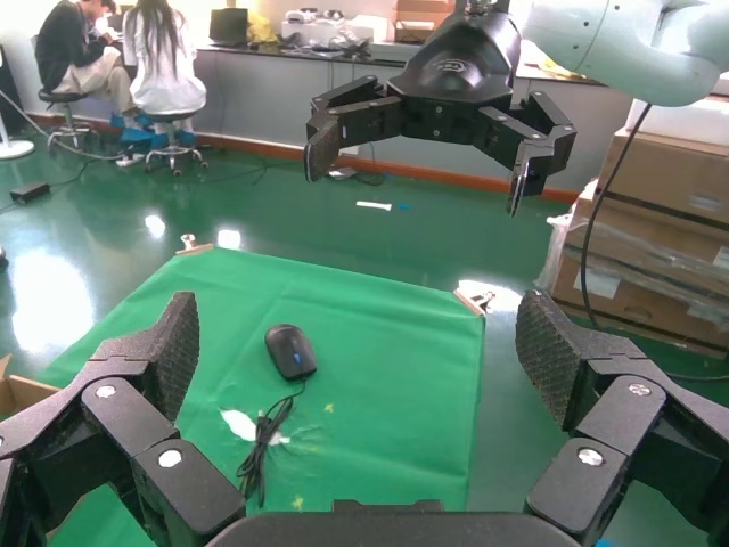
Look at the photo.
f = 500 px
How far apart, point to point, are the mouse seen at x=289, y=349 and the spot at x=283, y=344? Around 1.3 centimeters
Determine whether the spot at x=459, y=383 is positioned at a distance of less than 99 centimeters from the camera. Yep
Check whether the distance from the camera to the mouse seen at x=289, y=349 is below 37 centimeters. Nope
